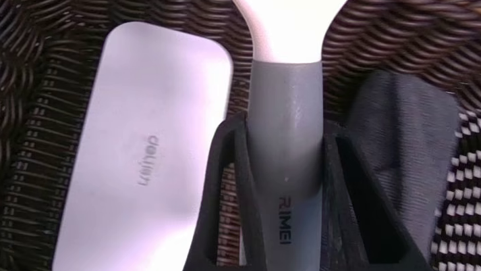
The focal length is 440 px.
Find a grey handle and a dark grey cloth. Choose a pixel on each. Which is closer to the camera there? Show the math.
Grey handle: at (286, 92), depth ≈ 13.5 cm
Dark grey cloth: at (403, 117), depth ≈ 20.1 cm
Compare the depths: 13.5 < 20.1
Closer: grey handle
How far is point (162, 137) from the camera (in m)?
0.209
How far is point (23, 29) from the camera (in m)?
0.208
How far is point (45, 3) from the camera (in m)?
0.209
